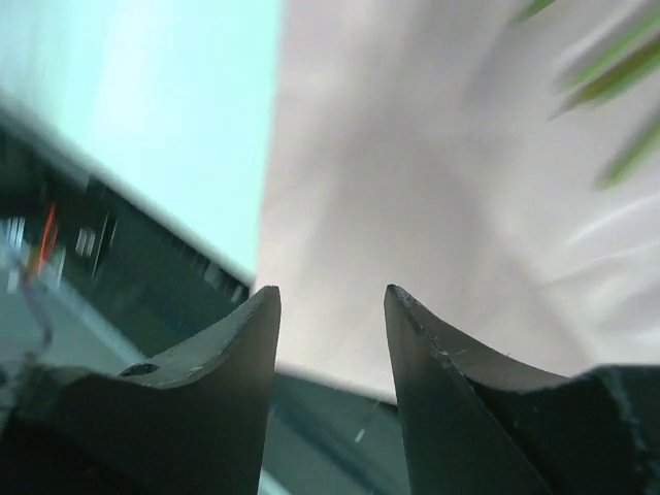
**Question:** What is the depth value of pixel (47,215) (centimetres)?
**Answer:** 37.4

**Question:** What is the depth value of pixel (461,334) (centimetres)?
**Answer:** 9.6

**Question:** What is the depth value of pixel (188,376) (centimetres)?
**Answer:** 6.8

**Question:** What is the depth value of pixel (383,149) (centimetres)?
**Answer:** 22.6

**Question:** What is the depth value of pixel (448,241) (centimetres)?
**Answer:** 22.0

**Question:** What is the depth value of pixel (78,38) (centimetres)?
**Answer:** 31.9

